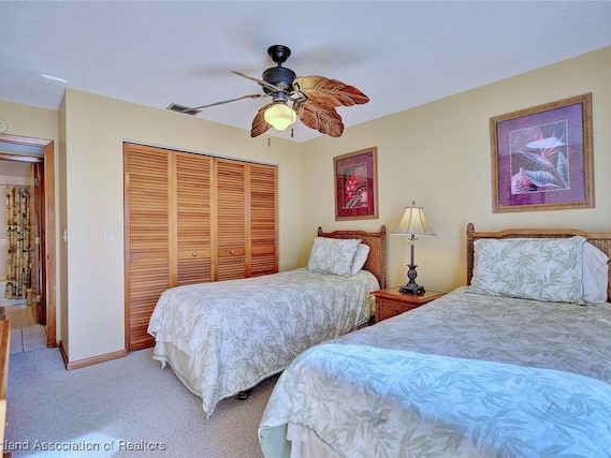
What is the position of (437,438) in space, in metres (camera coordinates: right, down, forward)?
(0.36, 0.57, 0.84)

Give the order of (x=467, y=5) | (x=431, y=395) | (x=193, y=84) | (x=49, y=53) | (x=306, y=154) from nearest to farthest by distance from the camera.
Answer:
1. (x=431, y=395)
2. (x=467, y=5)
3. (x=49, y=53)
4. (x=193, y=84)
5. (x=306, y=154)

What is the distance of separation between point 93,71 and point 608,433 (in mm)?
3489

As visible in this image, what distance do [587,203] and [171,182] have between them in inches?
147

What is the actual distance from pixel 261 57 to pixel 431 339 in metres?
2.16

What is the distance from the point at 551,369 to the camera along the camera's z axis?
3.49ft

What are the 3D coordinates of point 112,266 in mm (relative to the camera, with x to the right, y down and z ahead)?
(-1865, 363, 3064)

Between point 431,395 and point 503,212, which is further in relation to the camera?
point 503,212

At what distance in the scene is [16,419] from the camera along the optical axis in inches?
82.3

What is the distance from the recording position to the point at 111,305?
9.99ft

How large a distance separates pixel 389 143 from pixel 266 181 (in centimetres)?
170

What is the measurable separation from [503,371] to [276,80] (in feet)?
6.78

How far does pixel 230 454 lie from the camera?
1.73m

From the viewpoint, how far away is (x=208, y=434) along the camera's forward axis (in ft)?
6.24

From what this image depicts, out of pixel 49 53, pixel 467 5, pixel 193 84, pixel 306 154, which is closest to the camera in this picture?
pixel 467 5

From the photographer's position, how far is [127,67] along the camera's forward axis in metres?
2.46

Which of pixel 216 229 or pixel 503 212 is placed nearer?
pixel 503 212

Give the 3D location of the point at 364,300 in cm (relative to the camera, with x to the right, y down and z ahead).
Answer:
(61, 73, 317)

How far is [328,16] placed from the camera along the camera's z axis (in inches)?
72.3

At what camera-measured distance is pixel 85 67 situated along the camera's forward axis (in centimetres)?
245

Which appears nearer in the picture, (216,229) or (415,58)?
(415,58)

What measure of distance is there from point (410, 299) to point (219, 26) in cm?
241

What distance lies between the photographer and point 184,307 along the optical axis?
2445 millimetres
